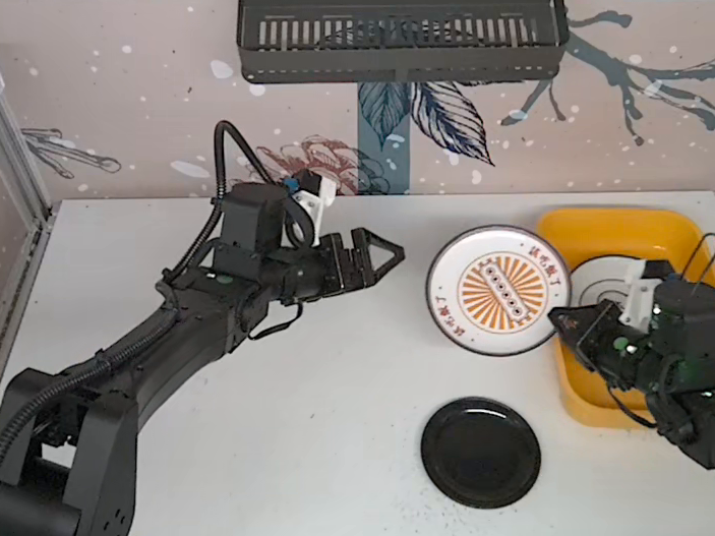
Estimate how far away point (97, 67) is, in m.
1.076
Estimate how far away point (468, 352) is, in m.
0.895
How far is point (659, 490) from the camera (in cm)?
89.4
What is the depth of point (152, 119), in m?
1.148
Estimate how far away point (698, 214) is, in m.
1.205
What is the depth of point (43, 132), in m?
1.160
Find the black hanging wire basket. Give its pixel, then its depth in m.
(305, 28), 1.078 m
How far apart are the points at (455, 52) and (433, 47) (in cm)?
3.2
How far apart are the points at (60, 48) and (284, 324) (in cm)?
57.3
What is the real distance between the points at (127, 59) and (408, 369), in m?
0.596
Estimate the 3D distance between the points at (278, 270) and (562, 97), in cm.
59.1
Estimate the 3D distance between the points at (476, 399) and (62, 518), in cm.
61.4
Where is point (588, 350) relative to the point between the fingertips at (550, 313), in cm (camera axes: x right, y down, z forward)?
1.5, 3.3, -9.9
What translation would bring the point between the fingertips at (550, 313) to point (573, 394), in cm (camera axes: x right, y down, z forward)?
3.2, 10.1, 1.5
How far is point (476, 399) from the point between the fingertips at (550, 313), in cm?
16.9
